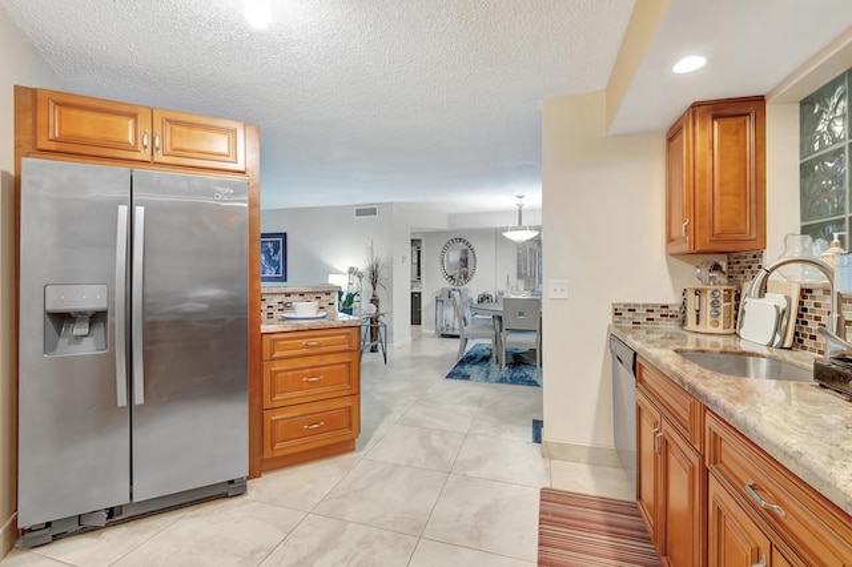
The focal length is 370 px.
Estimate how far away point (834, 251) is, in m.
1.396
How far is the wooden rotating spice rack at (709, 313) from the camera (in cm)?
199.4
